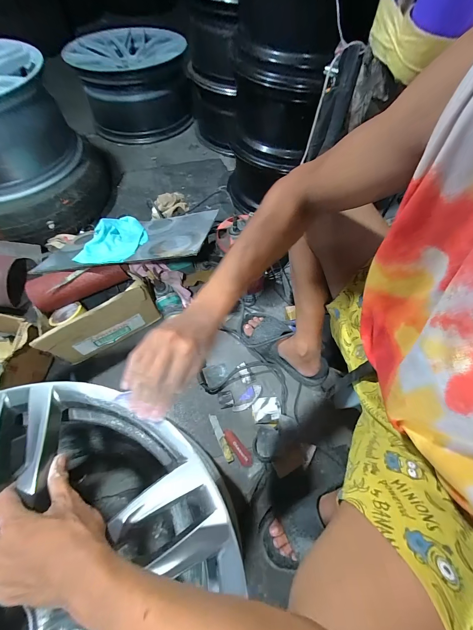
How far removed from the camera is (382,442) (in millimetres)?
384

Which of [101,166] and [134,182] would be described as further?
[134,182]

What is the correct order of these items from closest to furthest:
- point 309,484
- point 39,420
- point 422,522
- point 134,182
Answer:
point 422,522
point 39,420
point 309,484
point 134,182

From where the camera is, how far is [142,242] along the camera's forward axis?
74.5 cm

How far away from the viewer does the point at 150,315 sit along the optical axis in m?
0.764

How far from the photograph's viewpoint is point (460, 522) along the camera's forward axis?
0.868ft

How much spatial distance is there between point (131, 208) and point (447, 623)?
4.162 feet

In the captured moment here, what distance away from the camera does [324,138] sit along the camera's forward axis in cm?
50.0

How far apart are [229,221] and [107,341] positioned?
1.780 feet

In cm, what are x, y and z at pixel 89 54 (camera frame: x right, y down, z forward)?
(-67.1, -119.2, 121.0)

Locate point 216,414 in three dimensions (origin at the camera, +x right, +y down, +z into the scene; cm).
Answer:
(-5.1, 25.6, 68.2)

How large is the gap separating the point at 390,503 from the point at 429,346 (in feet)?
0.628

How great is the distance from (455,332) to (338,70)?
0.467 metres

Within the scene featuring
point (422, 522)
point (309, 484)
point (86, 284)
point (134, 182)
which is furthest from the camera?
point (134, 182)

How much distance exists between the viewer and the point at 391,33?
34.3cm

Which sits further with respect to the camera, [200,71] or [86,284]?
[200,71]

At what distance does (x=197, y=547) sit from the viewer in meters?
0.270

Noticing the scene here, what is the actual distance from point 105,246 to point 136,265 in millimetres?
104

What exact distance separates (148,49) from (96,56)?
0.789ft

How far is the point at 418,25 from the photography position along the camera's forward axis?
30.2cm

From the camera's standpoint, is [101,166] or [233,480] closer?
[233,480]

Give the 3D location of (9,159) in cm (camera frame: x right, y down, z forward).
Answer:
(-66.6, -45.7, 77.7)

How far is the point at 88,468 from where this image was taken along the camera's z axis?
630mm
